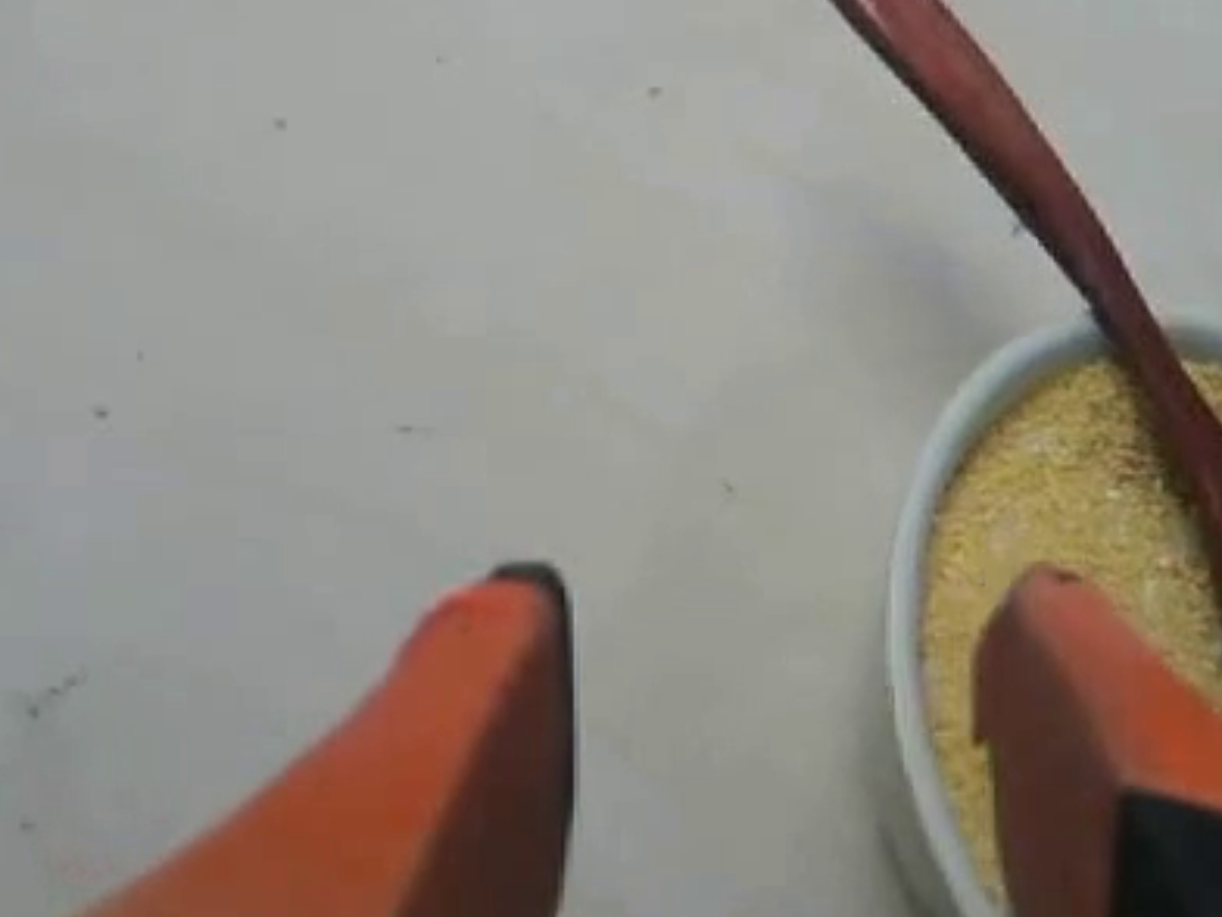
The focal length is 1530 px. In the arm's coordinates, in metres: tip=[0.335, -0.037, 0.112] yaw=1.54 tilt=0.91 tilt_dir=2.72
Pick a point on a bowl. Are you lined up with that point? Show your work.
Bowl: pixel (949, 562)
Spot straight below the gripper: (405, 837)
Gap right in the image: about 0.063 m
Gap up in the image: about 0.035 m
Image right, in the arm's axes = (cos(yaw), sin(yaw)) = (cos(1.54), sin(1.54)) = (0.031, 1.000)
Image up, in the arm's axes = (-sin(yaw), cos(yaw)) = (-1.000, 0.031)
Move = gap right * image right + gap up * image up = 0.063 * (0.031, 1.000) + 0.035 * (-1.000, 0.031) = (-0.033, 0.064) m
Target = tip + move = (0.335, -0.037) + (-0.033, 0.064) = (0.302, 0.027) m
Distance to move = sqrt((-0.033)^2 + 0.064^2) = 0.072 m
Lined up (within 0.02 m)? 0.072 >= 0.02, so no
